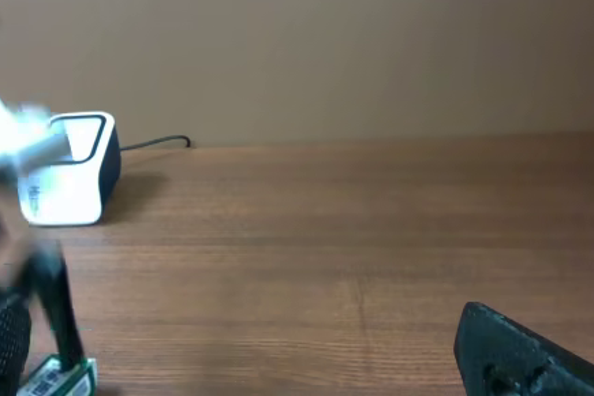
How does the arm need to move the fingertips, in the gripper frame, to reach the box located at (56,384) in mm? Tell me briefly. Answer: 109 millimetres left, 154 millimetres down and 106 millimetres forward from the fingertips.
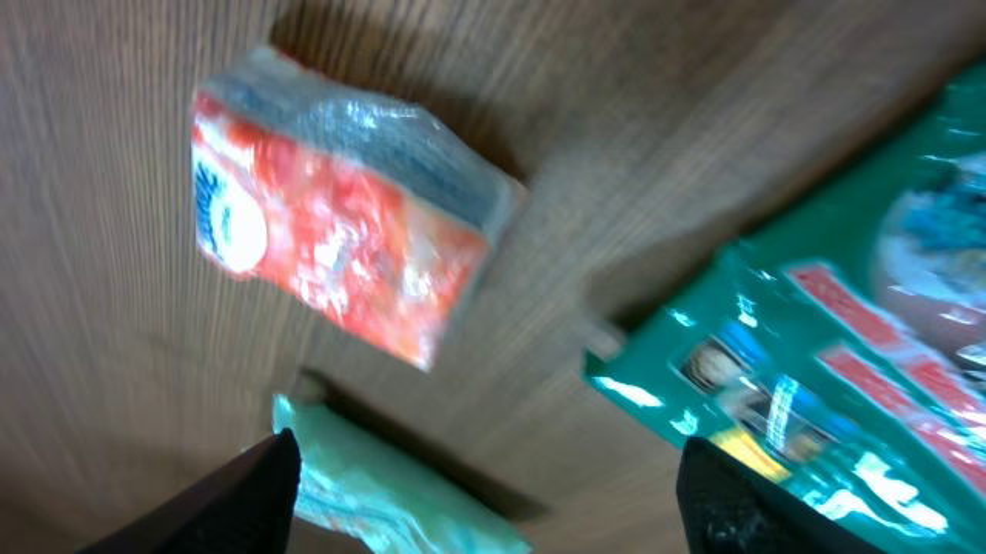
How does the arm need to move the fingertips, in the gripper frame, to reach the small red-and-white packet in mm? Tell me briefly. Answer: 33 millimetres left, 33 millimetres up and 34 millimetres forward from the fingertips.
